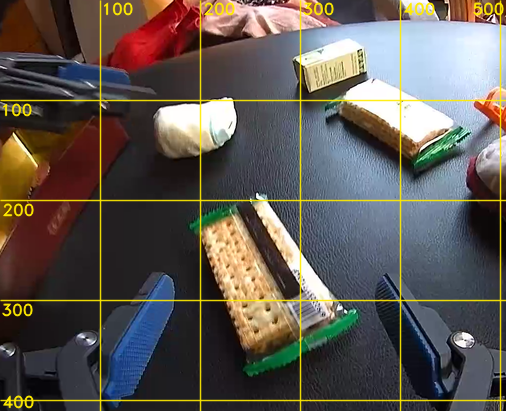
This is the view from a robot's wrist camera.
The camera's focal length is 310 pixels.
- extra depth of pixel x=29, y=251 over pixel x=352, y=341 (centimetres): 7.4
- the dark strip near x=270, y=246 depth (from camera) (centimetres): 16.9
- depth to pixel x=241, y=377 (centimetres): 14.5
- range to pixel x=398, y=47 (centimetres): 31.4
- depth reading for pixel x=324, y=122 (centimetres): 25.7
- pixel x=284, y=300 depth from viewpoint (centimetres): 14.6
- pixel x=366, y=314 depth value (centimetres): 14.8
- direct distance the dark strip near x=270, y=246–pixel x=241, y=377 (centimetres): 7.5
